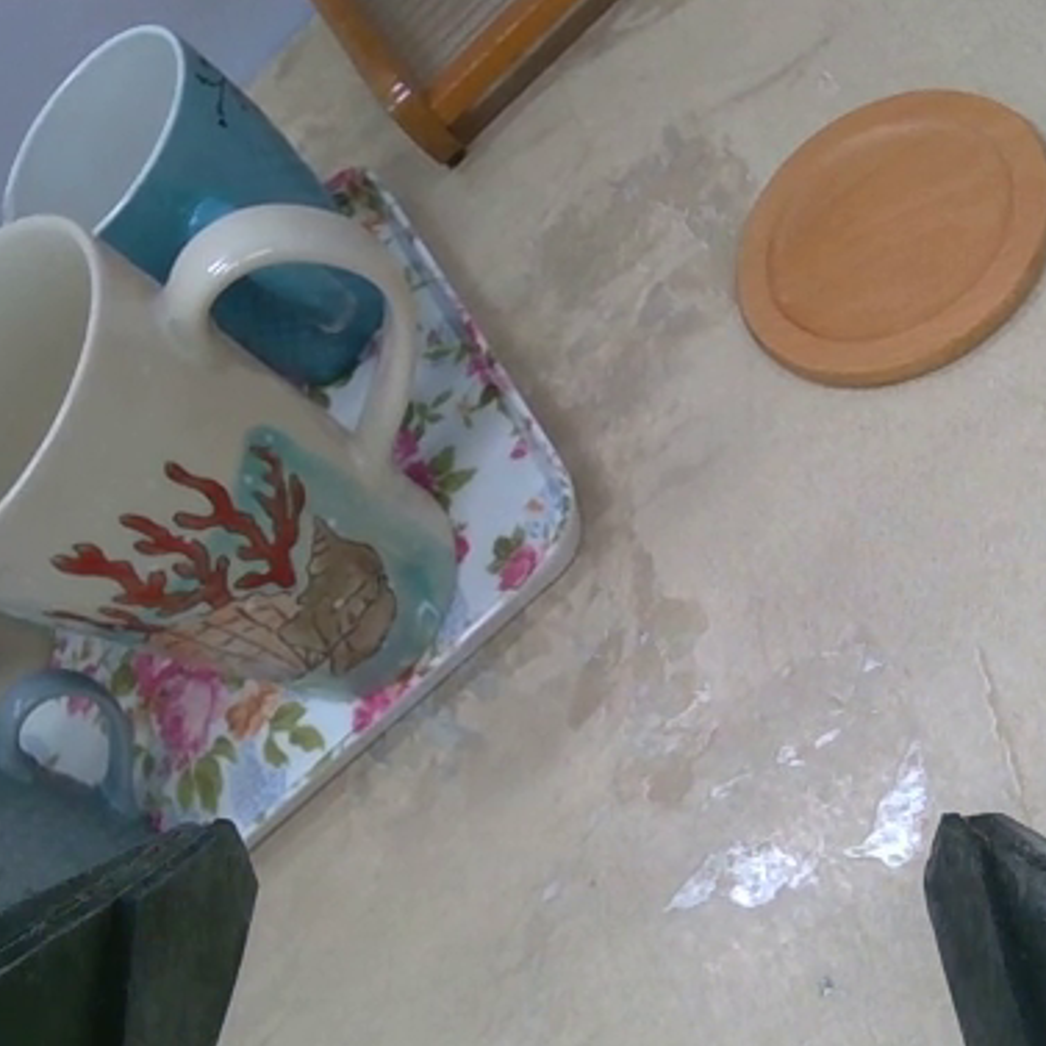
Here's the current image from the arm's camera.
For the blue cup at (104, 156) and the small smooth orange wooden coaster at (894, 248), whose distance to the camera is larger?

the blue cup

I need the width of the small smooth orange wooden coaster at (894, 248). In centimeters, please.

roughly 8.8 centimeters

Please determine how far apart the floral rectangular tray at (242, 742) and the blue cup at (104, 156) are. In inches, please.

roughly 7.6 inches

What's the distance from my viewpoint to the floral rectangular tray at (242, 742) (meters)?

roughly 0.390 meters

